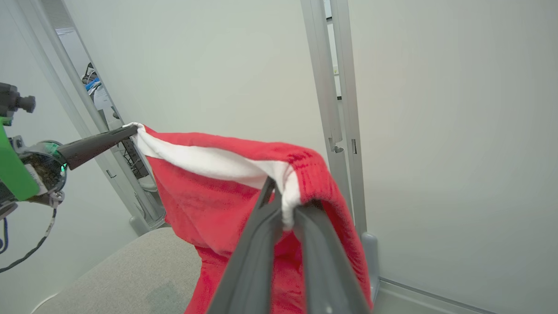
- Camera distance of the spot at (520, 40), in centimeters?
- 29.0 centimeters
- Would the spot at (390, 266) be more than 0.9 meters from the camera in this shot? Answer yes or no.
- no
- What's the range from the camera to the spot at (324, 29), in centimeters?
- 41.7 centimeters
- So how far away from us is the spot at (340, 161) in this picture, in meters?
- 0.539 meters
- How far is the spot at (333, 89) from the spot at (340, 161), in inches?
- 6.7 inches
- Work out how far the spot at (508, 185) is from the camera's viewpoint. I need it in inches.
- 14.7 inches
